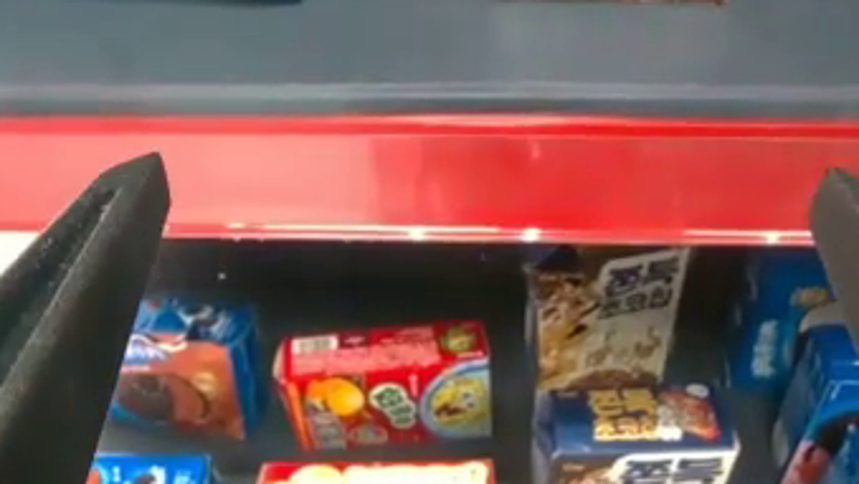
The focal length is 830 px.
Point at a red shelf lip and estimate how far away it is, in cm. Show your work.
Pixel: (464, 176)
Edges: (422, 239), (423, 118)
Apparent size = √((423 - 422)² + (239 - 118)²) = 121 px
Real size ≈ 4.2 cm
Depth = focal length · real size / apparent size = 830 · 4.2 / 121 = 28.8 cm
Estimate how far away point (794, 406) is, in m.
0.604
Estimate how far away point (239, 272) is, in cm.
71.5
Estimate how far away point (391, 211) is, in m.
0.284
